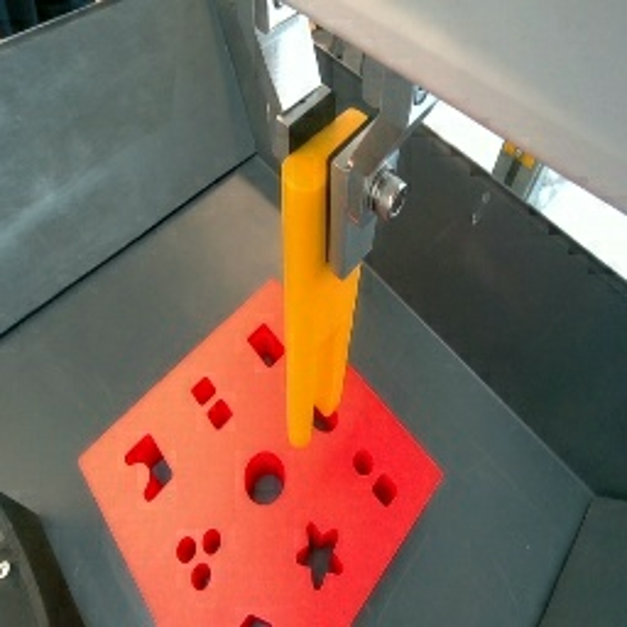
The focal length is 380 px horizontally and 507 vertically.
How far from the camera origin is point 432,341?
1.499 feet

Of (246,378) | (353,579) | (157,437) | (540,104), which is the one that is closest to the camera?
(540,104)

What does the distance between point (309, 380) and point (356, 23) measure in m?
0.14

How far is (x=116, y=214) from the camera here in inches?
19.03

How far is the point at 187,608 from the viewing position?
285mm

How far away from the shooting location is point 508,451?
15.81 inches

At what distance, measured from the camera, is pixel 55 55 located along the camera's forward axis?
0.43 meters

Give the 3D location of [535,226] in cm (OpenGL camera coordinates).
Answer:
(21.1, 6.0, -34.9)

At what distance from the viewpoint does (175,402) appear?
35.6cm

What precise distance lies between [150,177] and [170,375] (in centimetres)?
23.5

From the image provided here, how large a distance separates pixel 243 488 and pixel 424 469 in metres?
0.16

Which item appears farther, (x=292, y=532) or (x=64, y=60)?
(x=64, y=60)

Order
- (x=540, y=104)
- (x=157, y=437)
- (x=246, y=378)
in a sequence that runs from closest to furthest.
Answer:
1. (x=540, y=104)
2. (x=157, y=437)
3. (x=246, y=378)

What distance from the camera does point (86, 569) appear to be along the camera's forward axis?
0.34 meters

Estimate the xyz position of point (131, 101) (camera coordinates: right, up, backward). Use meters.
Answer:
(-0.220, 0.199, -0.476)

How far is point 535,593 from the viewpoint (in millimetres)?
346

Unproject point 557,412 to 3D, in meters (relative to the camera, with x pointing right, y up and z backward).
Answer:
(0.257, -0.076, -0.388)

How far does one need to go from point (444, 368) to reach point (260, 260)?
9.73 inches

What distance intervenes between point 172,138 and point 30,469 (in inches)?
13.22

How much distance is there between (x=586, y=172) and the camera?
0.06 meters

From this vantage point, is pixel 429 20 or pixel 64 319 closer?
pixel 429 20

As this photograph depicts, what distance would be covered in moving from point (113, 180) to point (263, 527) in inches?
14.52

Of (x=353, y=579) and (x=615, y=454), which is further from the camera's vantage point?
(x=615, y=454)
